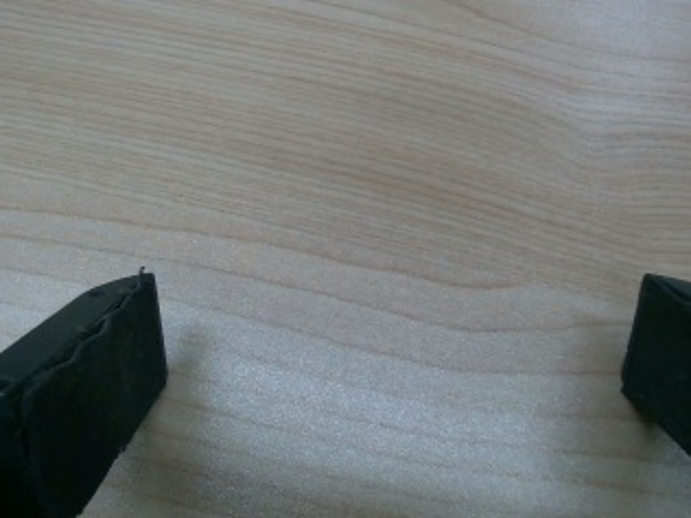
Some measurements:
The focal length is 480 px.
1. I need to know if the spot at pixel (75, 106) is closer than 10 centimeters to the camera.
no
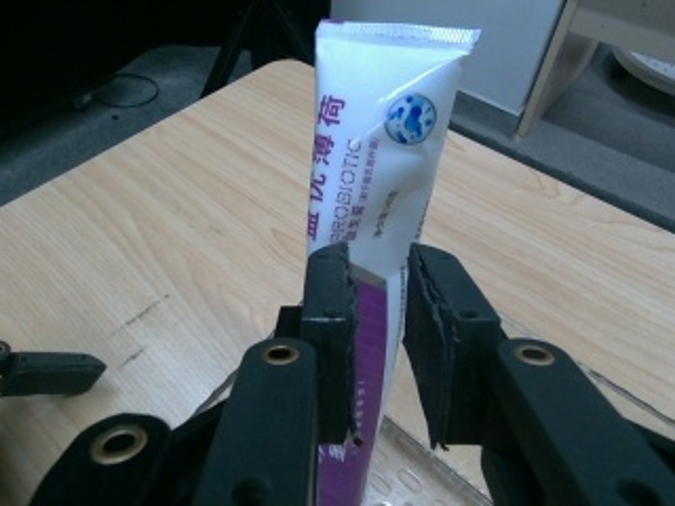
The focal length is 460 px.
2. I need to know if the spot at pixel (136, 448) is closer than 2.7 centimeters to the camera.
no
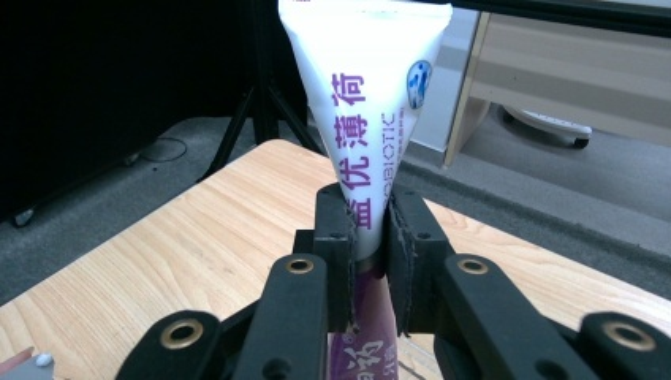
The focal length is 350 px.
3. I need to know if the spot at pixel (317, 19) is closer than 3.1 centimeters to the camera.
no
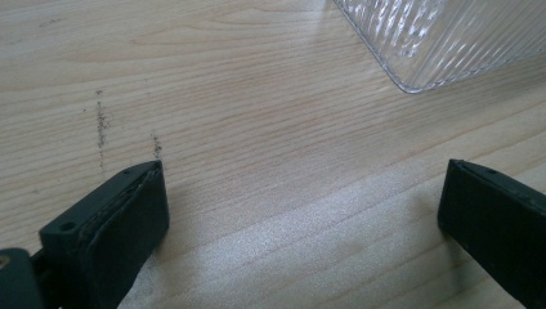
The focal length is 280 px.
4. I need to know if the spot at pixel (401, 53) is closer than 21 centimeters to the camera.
yes
